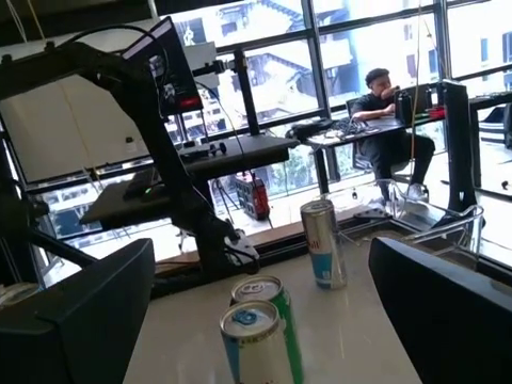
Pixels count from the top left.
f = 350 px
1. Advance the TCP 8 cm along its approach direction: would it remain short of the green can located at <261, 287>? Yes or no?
Yes.
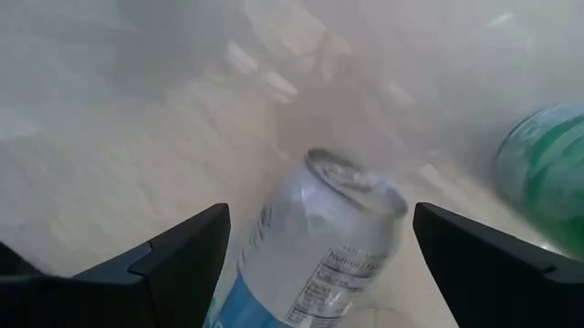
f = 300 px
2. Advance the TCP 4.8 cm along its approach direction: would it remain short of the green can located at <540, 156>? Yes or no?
No.
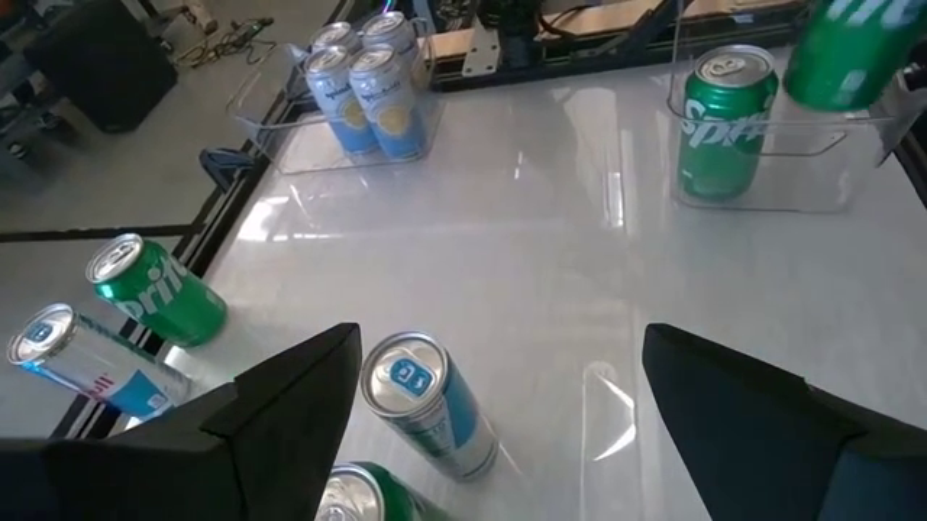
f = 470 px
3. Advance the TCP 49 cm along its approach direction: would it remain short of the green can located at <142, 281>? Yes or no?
No.
